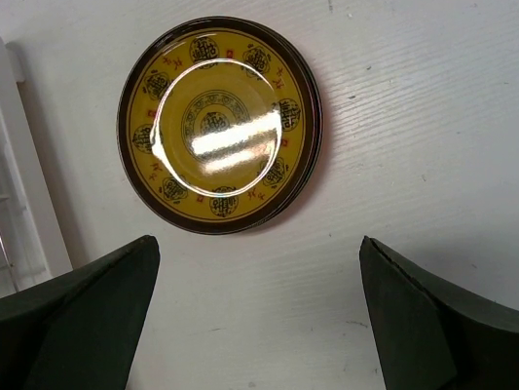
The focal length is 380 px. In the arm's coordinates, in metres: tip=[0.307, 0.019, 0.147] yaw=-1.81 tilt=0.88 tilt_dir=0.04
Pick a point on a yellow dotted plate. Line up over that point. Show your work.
Yellow dotted plate: at (219, 125)
Where the gripper would land: (324, 217)
Offset right in the picture ~ -0.076 m
Offset up in the picture ~ 0.067 m
Picture right, in the arm's axes = (cos(yaw), sin(yaw)) = (cos(-1.81), sin(-1.81)) = (-0.237, -0.972)
Picture up, in the arm's axes = (-sin(yaw), cos(yaw)) = (0.972, -0.237)
Move = offset right * picture right + offset up * picture up = -0.076 * (-0.237, -0.972) + 0.067 * (0.972, -0.237) = (0.083, 0.058) m
New position = tip + move = (0.307, 0.019) + (0.083, 0.058) = (0.390, 0.077) m
Length of the move = sqrt(0.083**2 + 0.058**2) = 0.101 m
Lined up before the move (within 0.02 m)? 0.101 >= 0.02, so no
